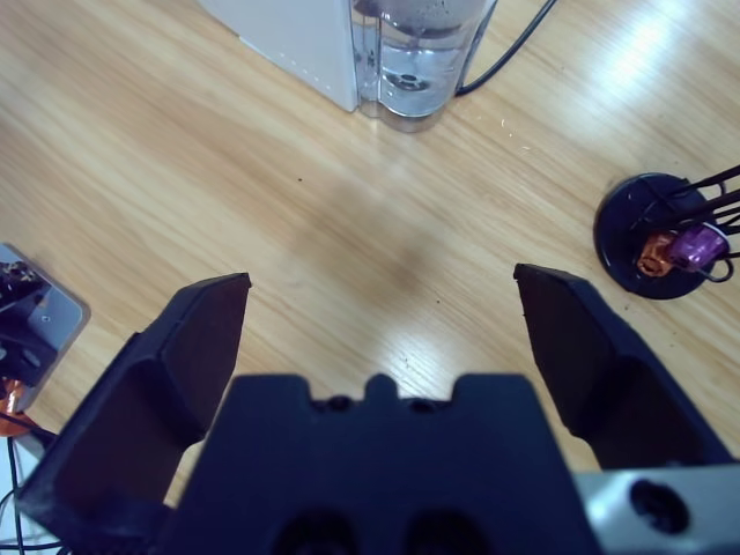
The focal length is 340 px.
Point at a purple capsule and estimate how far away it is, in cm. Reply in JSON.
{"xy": [702, 243], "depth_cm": 22.9}
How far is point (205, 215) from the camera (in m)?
0.30
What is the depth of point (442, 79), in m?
0.24
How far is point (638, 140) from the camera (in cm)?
30.7
